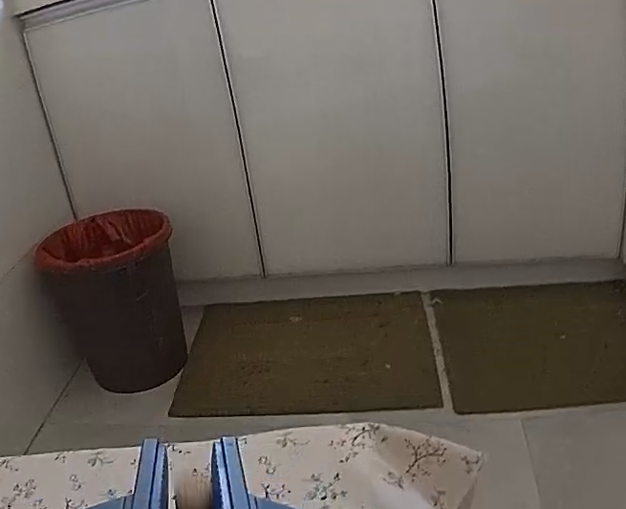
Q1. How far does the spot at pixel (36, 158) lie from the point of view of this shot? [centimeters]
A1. ~110.2 cm

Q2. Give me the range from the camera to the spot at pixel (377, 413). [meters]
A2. ~0.993 m

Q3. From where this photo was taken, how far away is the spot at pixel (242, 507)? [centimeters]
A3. ~9.0 cm

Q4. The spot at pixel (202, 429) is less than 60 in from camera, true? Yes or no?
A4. Yes

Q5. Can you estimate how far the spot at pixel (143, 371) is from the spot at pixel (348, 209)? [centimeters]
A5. ~52.6 cm

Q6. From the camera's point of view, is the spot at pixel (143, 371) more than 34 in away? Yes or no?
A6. Yes

